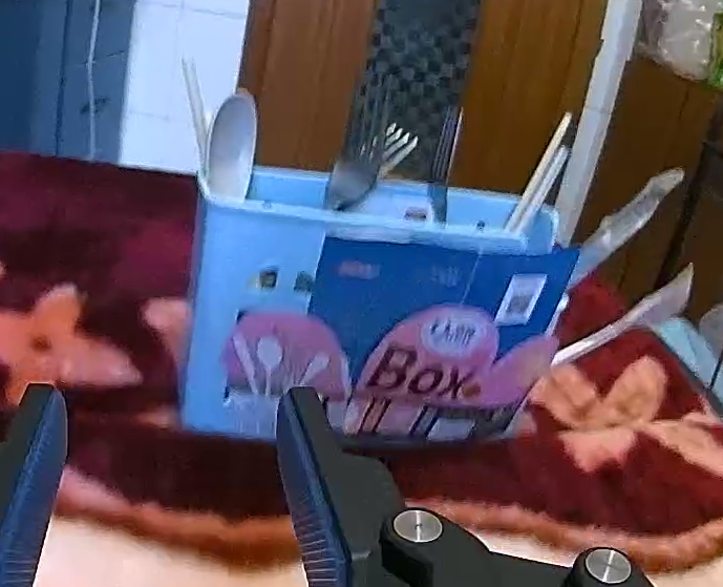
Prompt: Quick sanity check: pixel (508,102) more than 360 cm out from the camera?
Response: no

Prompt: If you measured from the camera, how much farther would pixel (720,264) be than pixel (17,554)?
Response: 73 cm

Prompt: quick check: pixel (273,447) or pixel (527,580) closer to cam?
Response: pixel (527,580)

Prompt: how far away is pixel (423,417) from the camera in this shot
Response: 31 cm

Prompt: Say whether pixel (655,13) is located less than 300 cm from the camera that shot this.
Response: yes

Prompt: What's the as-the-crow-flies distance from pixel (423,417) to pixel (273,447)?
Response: 7 cm

